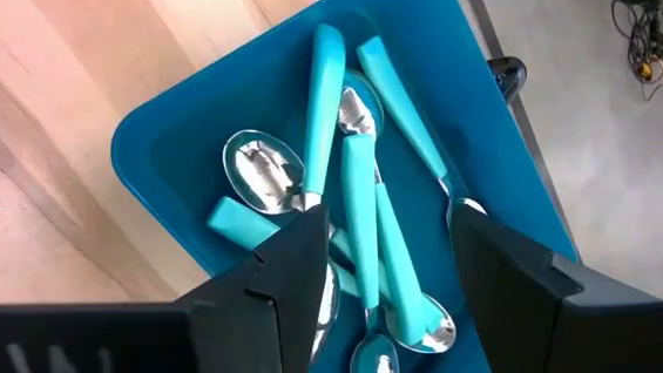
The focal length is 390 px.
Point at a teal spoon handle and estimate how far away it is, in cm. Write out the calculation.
Position in the image: (330, 54)
Opposite edges: (307, 108), (337, 111)
Span in pixels = √((337 - 307)² + (111 - 108)²) = 30 px
Real span ≈ 1.7 cm
Distance from the camera = focal length · real span / span in pixels = 390 · 1.7 / 30 = 22.1 cm
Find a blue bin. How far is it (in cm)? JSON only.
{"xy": [245, 93], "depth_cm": 21.7}
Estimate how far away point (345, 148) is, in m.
0.220
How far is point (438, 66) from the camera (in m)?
0.253
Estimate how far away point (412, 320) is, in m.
0.249
